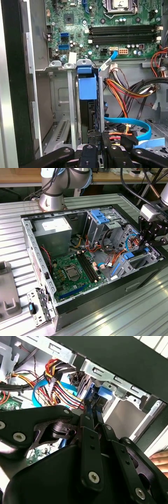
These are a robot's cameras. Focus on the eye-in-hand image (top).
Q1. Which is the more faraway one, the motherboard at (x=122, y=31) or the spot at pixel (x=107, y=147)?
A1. The motherboard at (x=122, y=31), I'd say.

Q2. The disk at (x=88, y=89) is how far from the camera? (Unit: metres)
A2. The depth is 0.170 metres.

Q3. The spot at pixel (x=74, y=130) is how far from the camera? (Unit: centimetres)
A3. Somewhere near 17.9 centimetres.

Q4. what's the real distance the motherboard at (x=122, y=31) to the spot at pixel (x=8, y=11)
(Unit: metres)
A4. I get 0.225 metres.

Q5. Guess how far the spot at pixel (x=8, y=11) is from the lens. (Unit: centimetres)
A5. Its depth is about 14.7 centimetres.

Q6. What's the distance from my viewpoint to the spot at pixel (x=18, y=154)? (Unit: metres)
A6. Approximately 0.160 metres.

